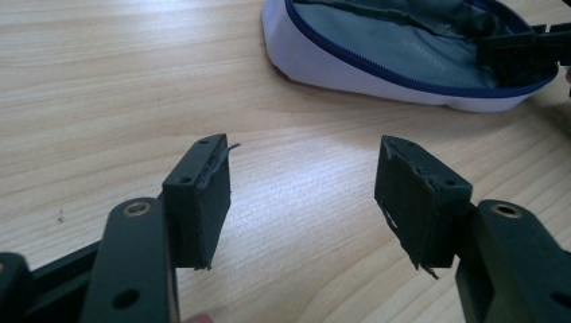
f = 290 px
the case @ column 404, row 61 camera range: 23.4 cm
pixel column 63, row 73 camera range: 16.4 cm
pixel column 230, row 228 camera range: 14.5 cm
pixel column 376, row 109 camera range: 21.1 cm
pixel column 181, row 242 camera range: 7.9 cm
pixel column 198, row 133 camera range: 16.6 cm
